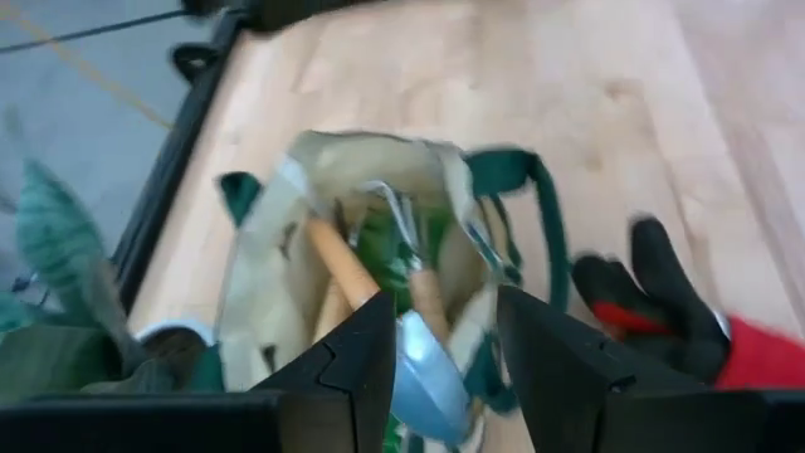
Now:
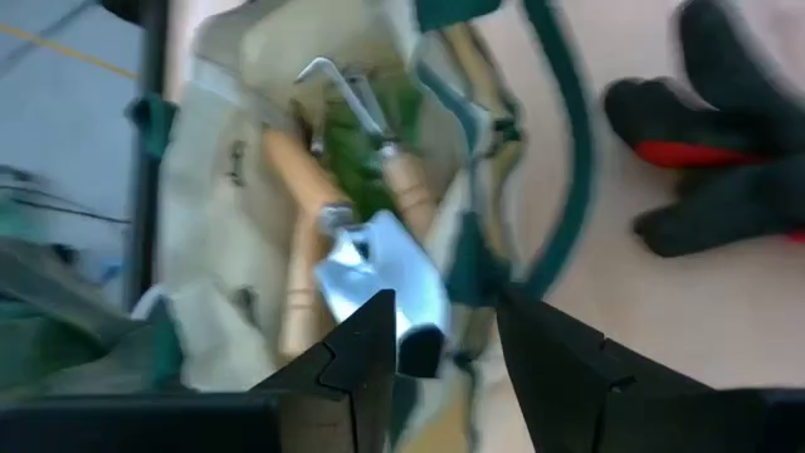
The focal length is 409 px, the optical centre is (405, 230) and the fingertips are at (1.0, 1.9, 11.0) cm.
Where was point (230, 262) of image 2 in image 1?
[267, 321]
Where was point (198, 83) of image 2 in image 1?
[281, 173]
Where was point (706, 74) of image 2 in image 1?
[647, 271]
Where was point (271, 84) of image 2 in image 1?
[327, 185]
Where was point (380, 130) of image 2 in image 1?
[412, 246]
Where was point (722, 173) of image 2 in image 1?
[649, 340]
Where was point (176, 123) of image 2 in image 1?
[258, 199]
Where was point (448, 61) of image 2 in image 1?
[480, 216]
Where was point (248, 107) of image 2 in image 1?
[308, 198]
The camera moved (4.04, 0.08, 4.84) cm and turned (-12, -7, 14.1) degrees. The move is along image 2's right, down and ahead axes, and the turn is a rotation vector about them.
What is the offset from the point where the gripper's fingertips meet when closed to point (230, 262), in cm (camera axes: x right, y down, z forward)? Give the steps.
Match in image 1: (267, 321)
Lens distortion: small
With the camera's turn undone = (267, 321) rotated by (12, 7, -14.1) degrees = (338, 256)
Parallax in x = 338 − 230 = 108 px
Pixels from centre = 338 − 405 = -67 px
Depth = (focal length × move right − pixels from centre × move ahead) / parallax = (409 × 4.04 − (-67) × 4.84) / 108 = (1652.36 − (-324.28)) / 108 = 1976.64 / 108 = 18.3 cm
Right of the camera = (x − centre x) × depth / focal length = (230 − 405) × 18.3 / 409 = -7.8 cm
Down from the camera = (y − centre y) × depth / focal length = (262 − 230) × 18.3 / 409 = 1.4 cm
From the fingertips = (right, down, depth) − fingertips = (-7.8, 1.4, 18.3) − (1.0, 1.9, 11.0) = (-8.8, -0.5, 7.3) cm
Between the fingers? no
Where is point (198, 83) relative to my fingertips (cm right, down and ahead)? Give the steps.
Match in image 1: (281, 173)
Lens distortion: small
With the camera's turn undone = (281, 173) rotated by (12, 7, -14.1) degrees = (309, 113)
Parallax in x = 309 − 198 = 111 px
Pixels from centre = 309 − 405 = -96 px
Depth = (focal length × move right − pixels from centre × move ahead) / parallax = (409 × 4.04 − (-96) × 4.84) / 111 = (1652.36 − (-464.64)) / 111 = 2117 / 111 = 19.1 cm
Right of the camera = (x − centre x) × depth / focal length = (198 − 405) × 19.1 / 409 = -9.7 cm
Down from the camera = (y − centre y) × depth / focal length = (83 − 230) × 19.1 / 409 = -6.9 cm
From the fingertips = (right, down, depth) − fingertips = (-9.7, -6.9, 19.1) − (1.0, 1.9, 11.0) = (-10.7, -8.8, 8.1) cm
Between the fingers? no
